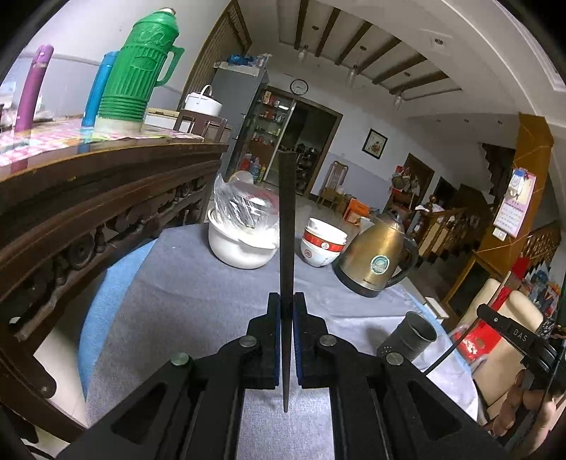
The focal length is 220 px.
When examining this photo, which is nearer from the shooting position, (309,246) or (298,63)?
(309,246)

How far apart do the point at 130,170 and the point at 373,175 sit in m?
5.059

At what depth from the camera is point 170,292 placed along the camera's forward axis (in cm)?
31.8

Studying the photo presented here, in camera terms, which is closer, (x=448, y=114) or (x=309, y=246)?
(x=309, y=246)

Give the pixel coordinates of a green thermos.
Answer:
(138, 67)

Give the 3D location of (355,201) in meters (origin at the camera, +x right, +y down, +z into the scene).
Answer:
(1.519, -0.852, 4.309)

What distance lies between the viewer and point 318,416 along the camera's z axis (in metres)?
0.217

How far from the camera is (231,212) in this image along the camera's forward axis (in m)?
0.402

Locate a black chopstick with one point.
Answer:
(287, 230)

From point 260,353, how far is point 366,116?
16.872 feet

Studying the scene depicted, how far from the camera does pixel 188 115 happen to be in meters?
1.257

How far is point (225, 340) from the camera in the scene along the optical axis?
28.7 cm

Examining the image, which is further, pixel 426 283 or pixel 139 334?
pixel 426 283

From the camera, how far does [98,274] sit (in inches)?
10.12

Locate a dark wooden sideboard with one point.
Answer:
[88, 198]

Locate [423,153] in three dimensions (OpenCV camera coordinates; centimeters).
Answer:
(348.3, -220.9, 419.3)

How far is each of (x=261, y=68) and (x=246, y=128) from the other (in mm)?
954

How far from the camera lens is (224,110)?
7.708ft

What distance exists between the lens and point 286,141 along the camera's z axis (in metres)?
4.587

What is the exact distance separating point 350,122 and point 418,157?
194.7 centimetres
